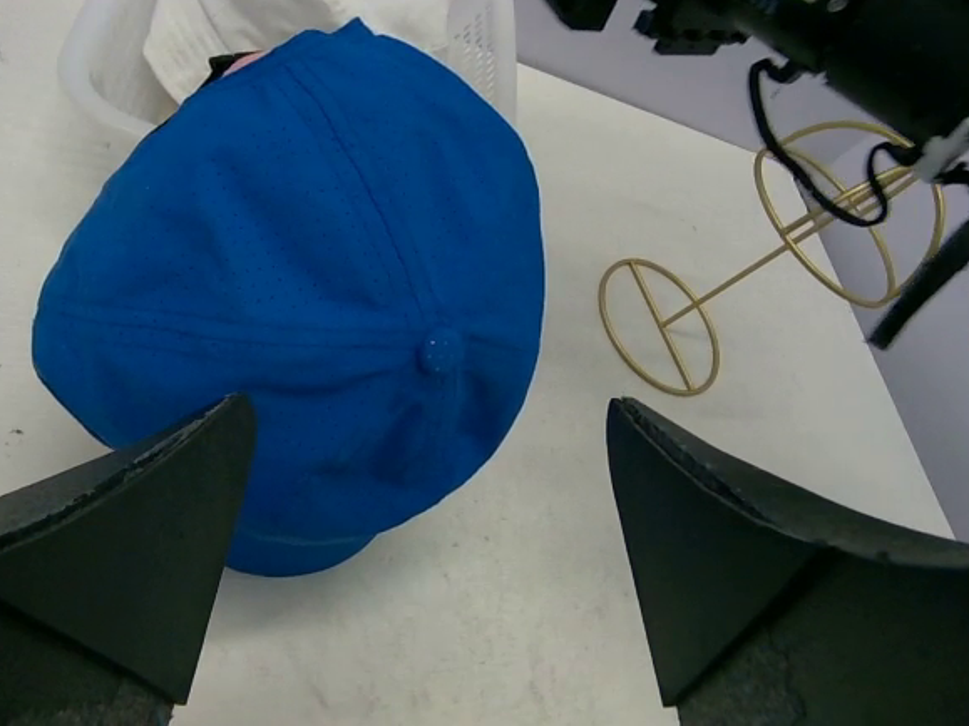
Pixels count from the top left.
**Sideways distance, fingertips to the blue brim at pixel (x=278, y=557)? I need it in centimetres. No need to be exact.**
8 cm to the left

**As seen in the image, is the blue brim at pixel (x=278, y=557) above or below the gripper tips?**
below

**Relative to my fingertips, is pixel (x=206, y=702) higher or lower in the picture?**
lower

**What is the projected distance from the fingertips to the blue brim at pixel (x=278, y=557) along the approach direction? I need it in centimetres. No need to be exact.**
~3 cm

